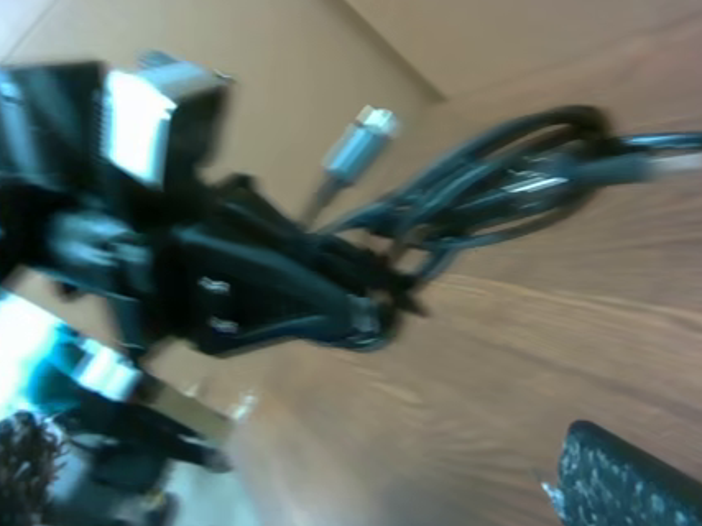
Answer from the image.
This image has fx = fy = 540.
more distant: the surface at column 406, row 360 or the surface at column 25, row 35: surface at column 25, row 35
more distant: the surface at column 572, row 296 or the surface at column 277, row 403: surface at column 277, row 403
more distant: the surface at column 597, row 461 or the surface at column 502, row 249: surface at column 502, row 249
range to the surface at column 618, row 497 (centimeters): 8
